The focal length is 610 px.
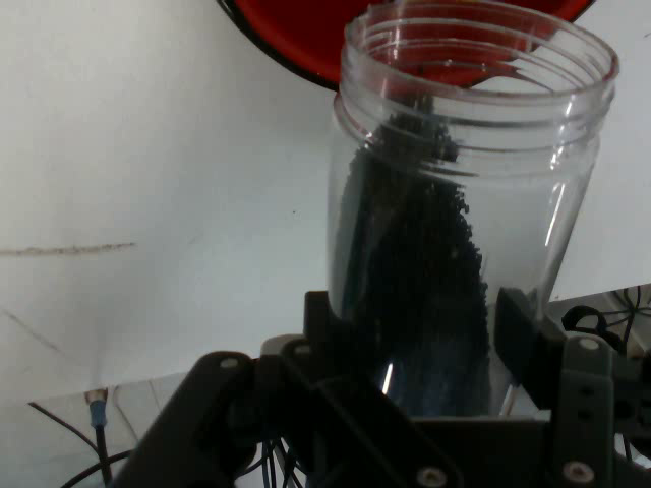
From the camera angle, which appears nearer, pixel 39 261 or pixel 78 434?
pixel 39 261

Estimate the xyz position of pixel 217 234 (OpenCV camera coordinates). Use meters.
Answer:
(-0.061, -0.005, 0.345)

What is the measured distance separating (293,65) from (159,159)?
0.113 m

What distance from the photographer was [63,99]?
27.2 cm

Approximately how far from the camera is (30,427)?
1233mm

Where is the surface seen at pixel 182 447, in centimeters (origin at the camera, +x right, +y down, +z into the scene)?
(-2.4, 3.5, 10.5)

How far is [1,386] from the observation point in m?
0.385

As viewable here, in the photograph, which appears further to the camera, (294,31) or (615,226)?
(615,226)

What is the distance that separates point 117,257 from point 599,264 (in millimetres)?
341

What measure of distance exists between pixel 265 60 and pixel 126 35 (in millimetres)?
61

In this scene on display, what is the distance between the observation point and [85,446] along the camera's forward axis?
132.3cm

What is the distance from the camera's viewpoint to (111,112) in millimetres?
282

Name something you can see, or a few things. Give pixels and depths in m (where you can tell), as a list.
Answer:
- red bowl (295,32): 0.220 m
- jar (462,223)

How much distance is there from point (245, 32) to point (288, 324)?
0.242 m

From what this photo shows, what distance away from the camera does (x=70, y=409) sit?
1.221m

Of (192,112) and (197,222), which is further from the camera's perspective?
(197,222)

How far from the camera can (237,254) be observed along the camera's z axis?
0.360 m

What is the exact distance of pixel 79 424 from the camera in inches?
49.74
